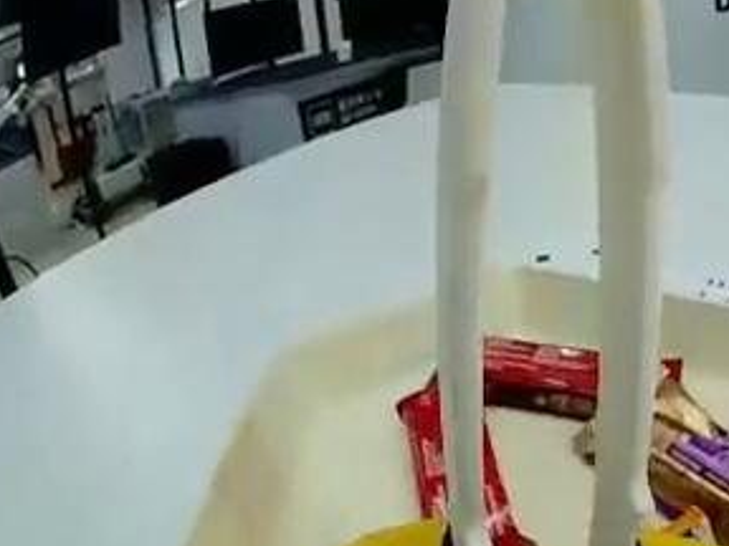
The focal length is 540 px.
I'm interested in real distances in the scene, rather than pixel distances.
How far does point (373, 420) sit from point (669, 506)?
11.5 cm

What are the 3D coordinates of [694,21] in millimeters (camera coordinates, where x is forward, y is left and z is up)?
(1822, -1356, 1148)

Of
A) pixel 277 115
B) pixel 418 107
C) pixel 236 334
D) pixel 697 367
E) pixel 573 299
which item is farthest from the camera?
pixel 277 115

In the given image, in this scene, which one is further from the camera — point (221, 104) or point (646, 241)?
point (221, 104)

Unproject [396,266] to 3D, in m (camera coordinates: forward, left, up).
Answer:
(0.337, -0.020, 0.004)

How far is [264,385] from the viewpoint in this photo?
0.200 m

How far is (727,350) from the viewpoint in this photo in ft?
0.540

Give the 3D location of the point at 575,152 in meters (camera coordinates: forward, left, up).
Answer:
(0.478, -0.200, 0.119)

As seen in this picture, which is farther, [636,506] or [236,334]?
[236,334]

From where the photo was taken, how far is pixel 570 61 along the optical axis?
6.930 feet

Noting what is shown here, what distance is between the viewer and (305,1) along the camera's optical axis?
4013 mm

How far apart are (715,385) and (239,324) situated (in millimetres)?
256

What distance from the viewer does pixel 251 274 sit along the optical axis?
0.379m

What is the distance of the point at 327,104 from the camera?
2.095 meters

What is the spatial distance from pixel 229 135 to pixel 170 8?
13.164 feet

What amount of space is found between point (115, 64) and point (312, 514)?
5.874 metres

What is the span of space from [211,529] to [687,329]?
185mm

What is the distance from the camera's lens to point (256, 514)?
0.168m

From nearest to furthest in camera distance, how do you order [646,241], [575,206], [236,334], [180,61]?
1. [646,241]
2. [236,334]
3. [575,206]
4. [180,61]

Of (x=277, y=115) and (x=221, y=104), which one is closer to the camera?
(x=277, y=115)

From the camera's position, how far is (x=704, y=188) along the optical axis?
0.349 m

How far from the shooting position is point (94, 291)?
1.421 ft

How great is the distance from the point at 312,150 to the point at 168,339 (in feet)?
1.401
